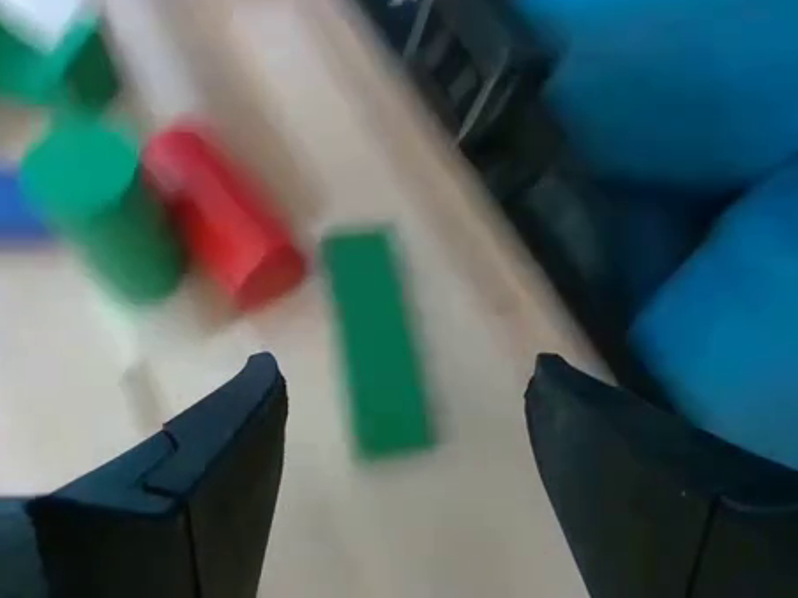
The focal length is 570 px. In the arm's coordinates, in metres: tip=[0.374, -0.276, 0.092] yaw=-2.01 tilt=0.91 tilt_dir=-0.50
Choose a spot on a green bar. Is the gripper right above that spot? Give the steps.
Green bar: at (391, 418)
Going straight down, the gripper lands at: (368, 478)
Gap right in the picture ≈ 0.006 m
Gap up in the picture ≈ 0.014 m
Picture right, in the arm's axes = (cos(yaw), sin(yaw)) = (cos(-2.01), sin(-2.01)) = (-0.425, -0.905)
Picture up, in the arm's axes = (-sin(yaw), cos(yaw)) = (0.905, -0.425)
Move = gap right × picture right + gap up × picture up = 0.006 × (-0.425, -0.905) + 0.014 × (0.905, -0.425) = (0.010, -0.011) m
Target = tip + move = (0.374, -0.276) + (0.010, -0.011) = (0.384, -0.287) m
Length of the move = √(0.010² + (-0.011)²) = 0.015 m
Lined up (within 0.02 m)? 0.015 < 0.02, so yes
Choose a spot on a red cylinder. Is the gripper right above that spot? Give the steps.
Red cylinder: at (233, 233)
Going straight down, the gripper lands at: (368, 478)
Gap right in the picture ≈ -0.043 m
Gap up in the picture ≈ 0.064 m
Picture right, in the arm's axes = (cos(yaw), sin(yaw)) = (cos(-2.01), sin(-2.01)) = (-0.425, -0.905)
Picture up, in the arm's axes = (-sin(yaw), cos(yaw)) = (0.905, -0.425)
Move = gap right × picture right + gap up × picture up = -0.043 × (-0.425, -0.905) + 0.064 × (0.905, -0.425) = (0.076, 0.012) m
Target = tip + move = (0.374, -0.276) + (0.076, 0.012) = (0.450, -0.264) m
Length of the move = √(0.076² + 0.012²) = 0.077 m
Lined up (within 0.02 m)? 0.077 ≥ 0.02, so no
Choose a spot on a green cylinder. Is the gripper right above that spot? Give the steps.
Green cylinder: at (82, 173)
Going straight down, the gripper lands at: (368, 478)
Gap right in the picture ≈ -0.076 m
Gap up in the picture ≈ 0.057 m
Picture right, in the arm's axes = (cos(yaw), sin(yaw)) = (cos(-2.01), sin(-2.01)) = (-0.425, -0.905)
Picture up, in the arm's axes = (-sin(yaw), cos(yaw)) = (0.905, -0.425)
Move = gap right × picture right + gap up × picture up = -0.076 × (-0.425, -0.905) + 0.057 × (0.905, -0.425) = (0.084, 0.045) m
Target = tip + move = (0.374, -0.276) + (0.084, 0.045) = (0.458, -0.231) m
Length of the move = √(0.084² + 0.045²) = 0.095 m
Lined up (within 0.02 m)? 0.095 ≥ 0.02, so no
